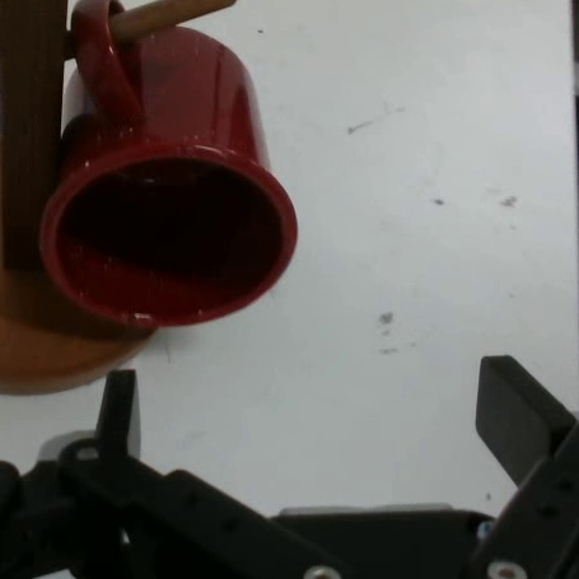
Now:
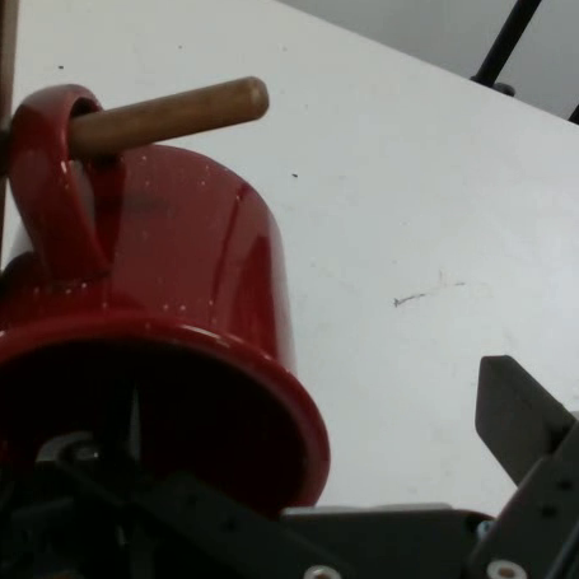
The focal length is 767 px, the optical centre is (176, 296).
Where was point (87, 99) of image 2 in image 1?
[115, 2]
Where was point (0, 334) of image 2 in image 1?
[82, 165]
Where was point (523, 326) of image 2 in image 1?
[451, 139]
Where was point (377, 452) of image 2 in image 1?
[338, 243]
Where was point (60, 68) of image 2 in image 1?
out of view
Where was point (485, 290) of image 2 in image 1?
[421, 114]
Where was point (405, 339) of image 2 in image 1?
[357, 159]
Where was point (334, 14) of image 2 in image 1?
out of view
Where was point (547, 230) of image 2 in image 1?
[474, 58]
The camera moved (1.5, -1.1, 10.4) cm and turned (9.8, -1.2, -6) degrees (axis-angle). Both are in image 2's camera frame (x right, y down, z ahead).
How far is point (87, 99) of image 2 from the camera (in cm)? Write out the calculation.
In image 1: (115, 2)
Lens distortion: small
With the camera's turn undone = (115, 2) rotated by (-9.8, 1.2, 6) degrees = (157, 141)
Parallax in x = 157 − 87 = 70 px
Pixels from centre = 157 − 176 = -19 px
Depth = (focal length × move right − pixels from centre × move ahead) / parallax = (767 × 1.5 − (-19) × 10.4) / 70 = (1150.5 − (-197.6)) / 70 = 1348.1 / 70 = 19.3 cm
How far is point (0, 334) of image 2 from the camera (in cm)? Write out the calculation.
In image 1: (82, 165)
Lens distortion: small
With the camera's turn undone = (82, 165) rotated by (-9.8, 1.2, 6) degrees = (107, 289)
Parallax in x = 107 − 0 = 107 px
Pixels from centre = 107 − 176 = -69 px
Depth = (focal length × move right − pixels from centre × move ahead) / parallax = (767 × 1.5 − (-69) × 10.4) / 107 = (1150.5 − (-717.6)) / 107 = 1868.1 / 107 = 17.5 cm
